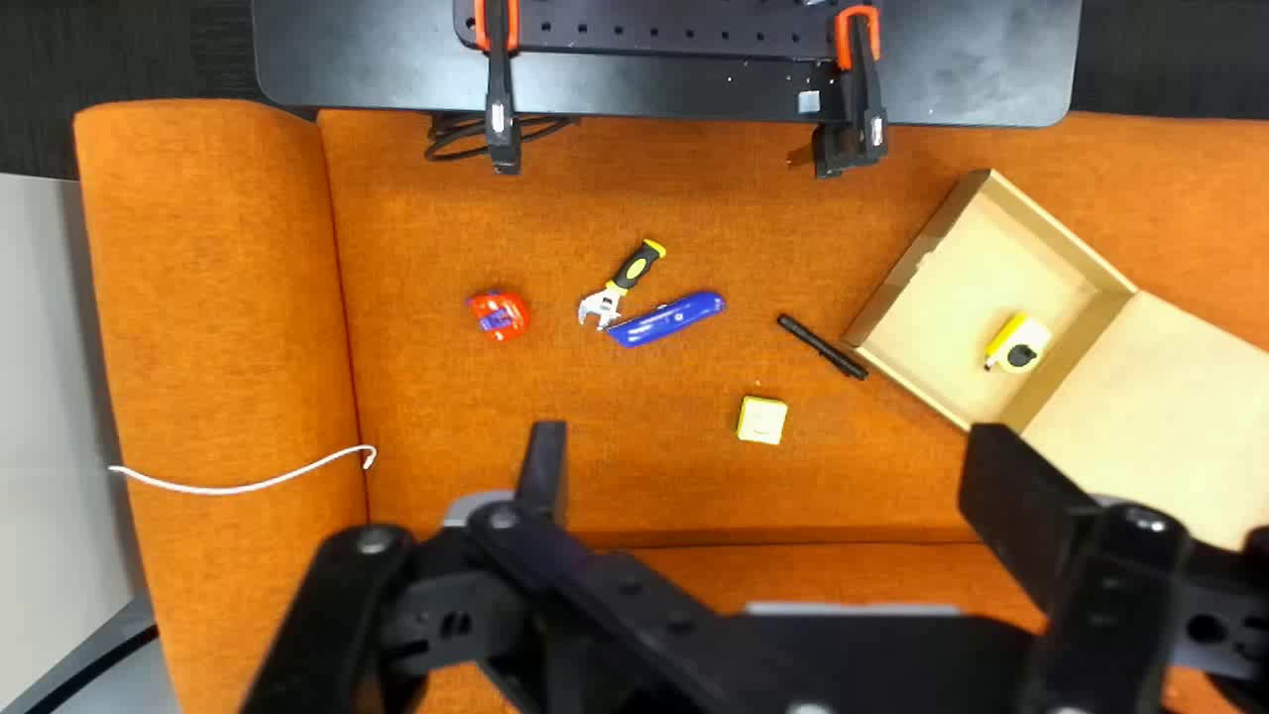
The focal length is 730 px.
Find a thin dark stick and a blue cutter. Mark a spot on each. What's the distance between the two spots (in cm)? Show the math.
Thin dark stick: pixel (823, 346), depth ≈ 87.3 cm
Blue cutter: pixel (668, 317), depth ≈ 86.0 cm
Gap in the image plane ≈ 18.9 cm
Depth gap = 87.3 - 86.0 = 1.3 cm
Distance = √(gap in the image plane² + depth gap²) = √(18.9² + 1.3²) = 18.9 cm
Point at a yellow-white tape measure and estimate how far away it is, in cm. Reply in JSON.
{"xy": [1019, 342], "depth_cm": 87.2}
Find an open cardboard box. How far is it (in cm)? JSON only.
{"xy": [1031, 259], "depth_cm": 88.5}
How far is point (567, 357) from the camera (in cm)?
88.6
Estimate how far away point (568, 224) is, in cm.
85.1
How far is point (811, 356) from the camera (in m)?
0.894
